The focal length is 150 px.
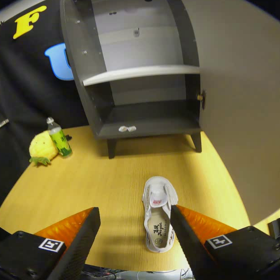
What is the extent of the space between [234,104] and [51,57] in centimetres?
85.7

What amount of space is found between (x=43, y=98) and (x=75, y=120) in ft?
0.870

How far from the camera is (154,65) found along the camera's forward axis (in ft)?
1.876

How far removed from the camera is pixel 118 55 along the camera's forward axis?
549mm

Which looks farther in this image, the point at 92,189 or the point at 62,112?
the point at 62,112

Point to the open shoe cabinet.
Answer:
(135, 65)

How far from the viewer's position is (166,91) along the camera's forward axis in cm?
65.0

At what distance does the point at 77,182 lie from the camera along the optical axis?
462mm

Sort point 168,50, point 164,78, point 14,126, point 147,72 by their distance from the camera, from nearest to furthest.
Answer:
point 147,72 → point 168,50 → point 164,78 → point 14,126

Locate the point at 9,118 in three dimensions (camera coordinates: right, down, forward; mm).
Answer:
(-882, -192, 705)

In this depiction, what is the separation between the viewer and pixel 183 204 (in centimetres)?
34.1

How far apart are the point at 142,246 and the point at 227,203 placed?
25.2 centimetres

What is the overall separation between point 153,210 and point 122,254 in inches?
5.81

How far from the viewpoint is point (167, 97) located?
26.38 inches

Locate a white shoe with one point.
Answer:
(159,214)

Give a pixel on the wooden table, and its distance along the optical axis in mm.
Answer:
(95, 188), 433 mm

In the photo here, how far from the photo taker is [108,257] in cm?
22.6

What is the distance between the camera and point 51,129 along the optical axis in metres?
0.515

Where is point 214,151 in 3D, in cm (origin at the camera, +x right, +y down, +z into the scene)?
(27.8, 4.5, 50.6)

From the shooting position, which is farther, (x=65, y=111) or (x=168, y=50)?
(x=65, y=111)
